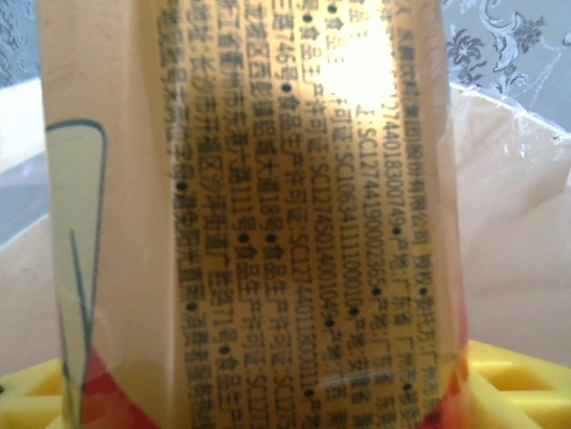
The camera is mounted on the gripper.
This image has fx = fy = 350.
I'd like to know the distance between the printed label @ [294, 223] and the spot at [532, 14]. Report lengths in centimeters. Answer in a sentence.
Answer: It's about 15.2 centimetres.
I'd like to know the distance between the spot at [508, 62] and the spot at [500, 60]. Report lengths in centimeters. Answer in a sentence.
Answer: It's about 0.3 centimetres.
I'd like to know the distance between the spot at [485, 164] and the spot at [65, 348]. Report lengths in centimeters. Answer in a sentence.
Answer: It's about 16.7 centimetres.
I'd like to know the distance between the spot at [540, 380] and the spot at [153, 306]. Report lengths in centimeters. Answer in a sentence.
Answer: It's about 7.2 centimetres.
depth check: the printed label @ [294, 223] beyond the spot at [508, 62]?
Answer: No
